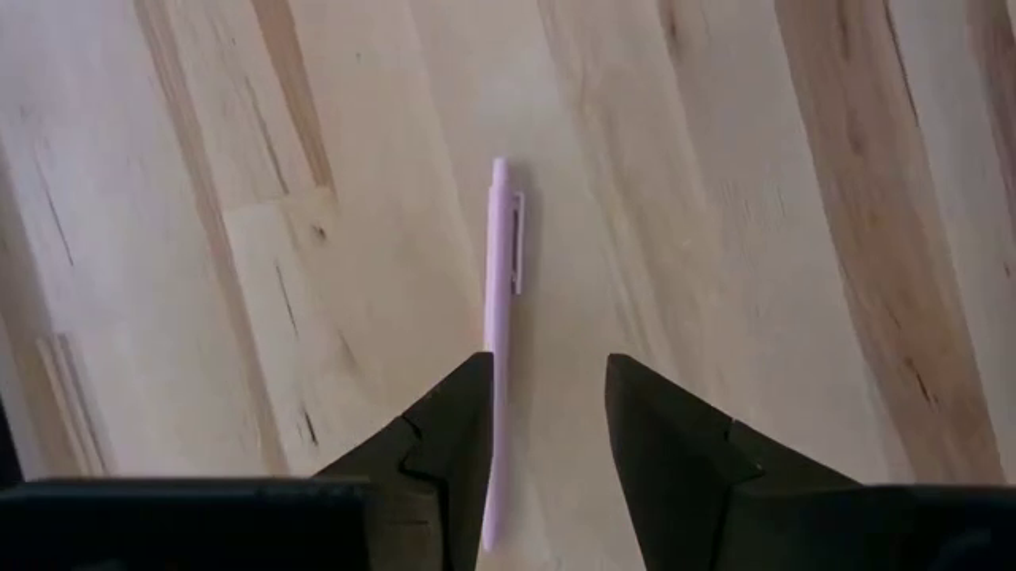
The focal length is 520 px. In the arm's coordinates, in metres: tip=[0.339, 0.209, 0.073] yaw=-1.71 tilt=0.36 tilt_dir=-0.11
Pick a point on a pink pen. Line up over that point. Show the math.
Pink pen: at (500, 332)
Spot straight below the gripper: (542, 344)
Gap right in the picture ≈ -0.016 m
Gap up in the picture ≈ 0.005 m
Picture right, in the arm's axes = (cos(yaw), sin(yaw)) = (cos(-1.71), sin(-1.71)) = (-0.139, -0.990)
Picture up, in the arm's axes = (-sin(yaw), cos(yaw)) = (0.990, -0.139)
Move = gap right · picture right + gap up · picture up = -0.016 · (-0.139, -0.990) + 0.005 · (0.990, -0.139) = (0.007, 0.015) m
New position = tip + move = (0.339, 0.209) + (0.007, 0.015) = (0.346, 0.224) m
Length of the move = √(0.007² + 0.015²) = 0.017 m
Lined up to begin with (within 0.02 m)? 0.017 < 0.02, so yes
